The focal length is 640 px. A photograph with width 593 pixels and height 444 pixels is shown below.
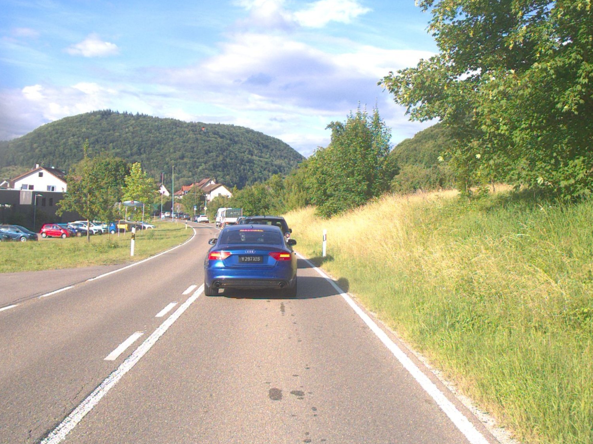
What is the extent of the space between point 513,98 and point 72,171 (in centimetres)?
4038

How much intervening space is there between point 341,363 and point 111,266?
1429cm

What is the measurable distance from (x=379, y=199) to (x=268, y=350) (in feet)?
129

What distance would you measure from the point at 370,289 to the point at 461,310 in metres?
4.49

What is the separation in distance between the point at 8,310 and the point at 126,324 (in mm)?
2424

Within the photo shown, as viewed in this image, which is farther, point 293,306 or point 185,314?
point 293,306

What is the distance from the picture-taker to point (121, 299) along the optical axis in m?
11.9

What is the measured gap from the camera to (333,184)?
47.3 meters

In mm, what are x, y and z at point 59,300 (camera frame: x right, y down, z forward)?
(-4303, 1363, 11596)

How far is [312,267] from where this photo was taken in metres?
20.7

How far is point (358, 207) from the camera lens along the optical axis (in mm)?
46050

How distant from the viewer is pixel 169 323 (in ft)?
30.4

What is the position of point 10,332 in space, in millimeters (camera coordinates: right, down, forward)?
(-3759, 1385, 8395)

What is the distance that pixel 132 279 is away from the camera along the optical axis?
15809 mm

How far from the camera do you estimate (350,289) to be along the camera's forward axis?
14215 mm

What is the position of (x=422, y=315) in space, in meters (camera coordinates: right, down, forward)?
(1.74, 1.23, 8.74)

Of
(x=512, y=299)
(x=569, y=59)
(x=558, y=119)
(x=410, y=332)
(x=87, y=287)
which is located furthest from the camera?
(x=558, y=119)

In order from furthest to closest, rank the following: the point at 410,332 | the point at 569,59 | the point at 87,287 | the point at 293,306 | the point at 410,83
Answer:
1. the point at 410,83
2. the point at 87,287
3. the point at 569,59
4. the point at 293,306
5. the point at 410,332

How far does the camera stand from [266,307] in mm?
11068

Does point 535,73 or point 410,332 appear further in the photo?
point 535,73

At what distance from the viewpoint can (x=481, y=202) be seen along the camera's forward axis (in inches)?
926

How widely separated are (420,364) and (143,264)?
1535 centimetres

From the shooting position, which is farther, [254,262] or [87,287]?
[87,287]
